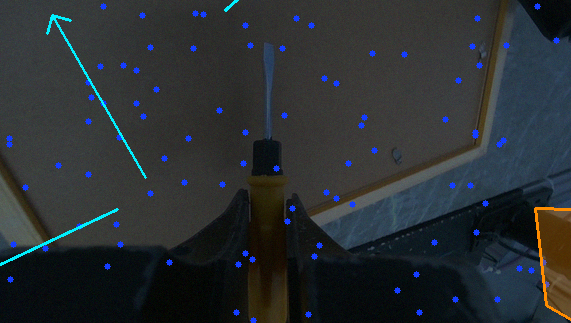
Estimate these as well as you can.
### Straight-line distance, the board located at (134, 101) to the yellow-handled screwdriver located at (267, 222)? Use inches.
4.5 inches

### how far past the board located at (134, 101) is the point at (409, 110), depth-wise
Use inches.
4.1 inches

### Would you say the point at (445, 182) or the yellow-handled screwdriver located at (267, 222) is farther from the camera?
The point at (445, 182)

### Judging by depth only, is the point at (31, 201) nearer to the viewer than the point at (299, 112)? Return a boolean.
True

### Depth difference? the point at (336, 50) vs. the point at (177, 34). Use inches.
1.9 inches

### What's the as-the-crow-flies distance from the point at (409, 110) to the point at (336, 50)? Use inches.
4.1 inches

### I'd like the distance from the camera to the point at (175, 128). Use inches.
7.4 inches

